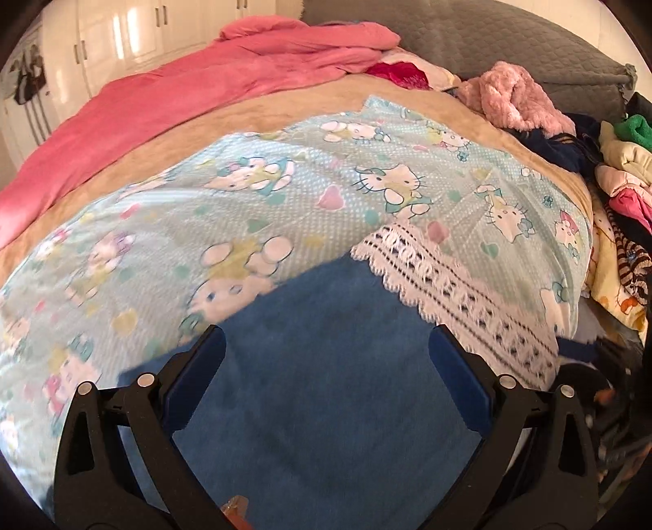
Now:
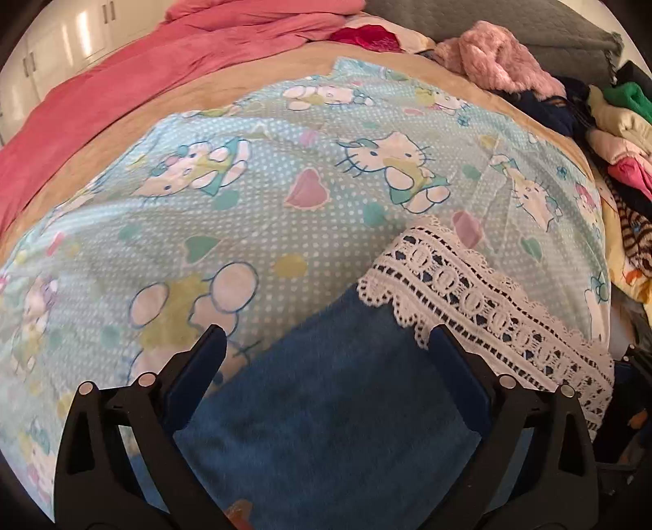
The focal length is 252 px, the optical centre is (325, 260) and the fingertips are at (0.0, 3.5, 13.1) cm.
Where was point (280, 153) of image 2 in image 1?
[315, 173]
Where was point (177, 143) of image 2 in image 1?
[239, 155]
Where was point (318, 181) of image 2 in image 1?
[338, 194]
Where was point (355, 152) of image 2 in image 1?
[366, 177]
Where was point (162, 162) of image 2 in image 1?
[227, 167]
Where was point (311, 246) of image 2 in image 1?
[329, 232]
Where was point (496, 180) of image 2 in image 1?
[474, 203]
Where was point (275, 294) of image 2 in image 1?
[302, 255]
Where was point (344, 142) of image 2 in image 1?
[360, 169]
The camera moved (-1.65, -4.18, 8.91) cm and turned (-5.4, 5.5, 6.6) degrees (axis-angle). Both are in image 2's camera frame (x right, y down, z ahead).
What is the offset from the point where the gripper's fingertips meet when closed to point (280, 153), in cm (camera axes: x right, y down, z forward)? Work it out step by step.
Match in image 1: (315, 173)
Lens distortion: small
Corrected for the turn = (315, 173) rotated by (5.4, -5.5, -6.6) degrees = (278, 148)
Shift in y = 148 - 153 = -5 px, too small to triangulate
Depth by eye ≈ 19.6 cm
Right of the camera ≈ -3.8 cm
Down from the camera ≈ -8.9 cm
From the fingertips = (right, down, depth) - fingertips = (-3.8, -8.9, 19.6) - (0.0, 3.5, 13.1) = (-3.8, -12.4, 6.5) cm
Between the fingers? no
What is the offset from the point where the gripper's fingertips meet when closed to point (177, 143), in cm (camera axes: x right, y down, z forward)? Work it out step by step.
Match in image 1: (239, 155)
Lens distortion: too large to triangulate
Depth by eye ≈ 21.9 cm
Right of the camera ≈ -16.2 cm
Down from the camera ≈ -12.7 cm
From the fingertips = (right, down, depth) - fingertips = (-16.2, -12.7, 21.9) - (0.0, 3.5, 13.1) = (-16.2, -16.2, 8.8) cm
Between the fingers? no
